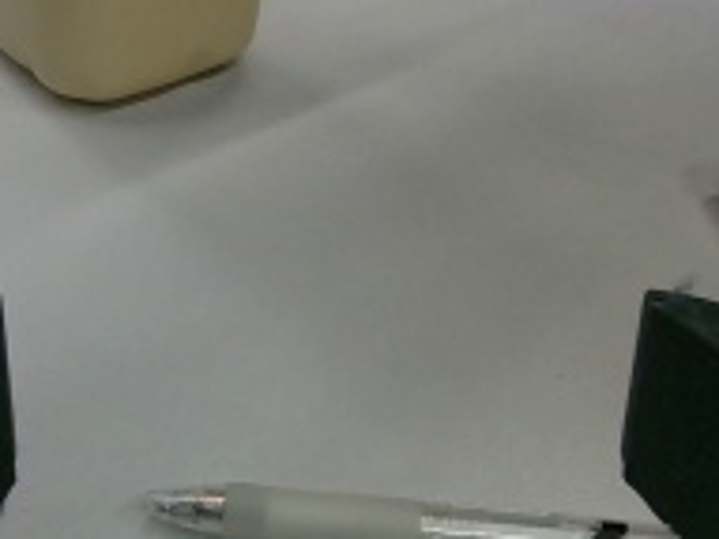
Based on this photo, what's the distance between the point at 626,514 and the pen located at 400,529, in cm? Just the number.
5.5
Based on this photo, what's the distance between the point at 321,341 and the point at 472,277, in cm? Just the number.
5.2
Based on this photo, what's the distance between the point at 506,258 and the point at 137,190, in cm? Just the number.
10.9
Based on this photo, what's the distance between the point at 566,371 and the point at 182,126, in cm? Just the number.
13.9
